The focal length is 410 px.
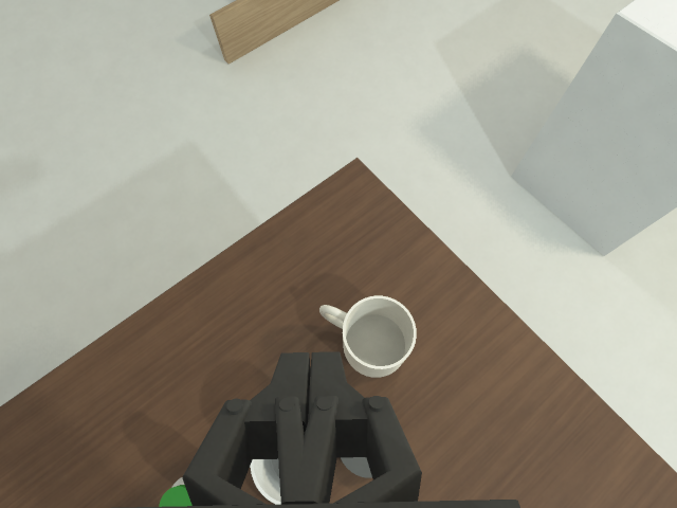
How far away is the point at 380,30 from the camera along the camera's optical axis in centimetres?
200.6

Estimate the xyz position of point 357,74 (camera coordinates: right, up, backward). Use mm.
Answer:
(85, 822, -1899)

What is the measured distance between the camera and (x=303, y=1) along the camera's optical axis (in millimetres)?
1950

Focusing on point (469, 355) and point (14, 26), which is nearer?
point (469, 355)

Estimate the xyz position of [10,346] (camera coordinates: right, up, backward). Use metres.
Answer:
(-1.146, -0.323, -1.445)

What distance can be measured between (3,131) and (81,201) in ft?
1.84

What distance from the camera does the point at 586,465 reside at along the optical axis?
47.4cm

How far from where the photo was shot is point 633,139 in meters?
1.17

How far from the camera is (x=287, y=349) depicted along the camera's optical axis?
53.2 cm

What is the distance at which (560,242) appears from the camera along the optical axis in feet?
5.09

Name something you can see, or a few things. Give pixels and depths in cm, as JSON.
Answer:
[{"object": "mug", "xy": [374, 334], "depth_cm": 53.3}]

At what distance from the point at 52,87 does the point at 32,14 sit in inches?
21.44

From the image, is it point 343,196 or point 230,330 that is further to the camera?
point 343,196

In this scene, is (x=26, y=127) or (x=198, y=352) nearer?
(x=198, y=352)

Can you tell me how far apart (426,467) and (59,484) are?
424 millimetres

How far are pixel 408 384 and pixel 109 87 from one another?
6.632 ft

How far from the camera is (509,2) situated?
2.06 metres

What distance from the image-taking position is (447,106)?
181.5cm
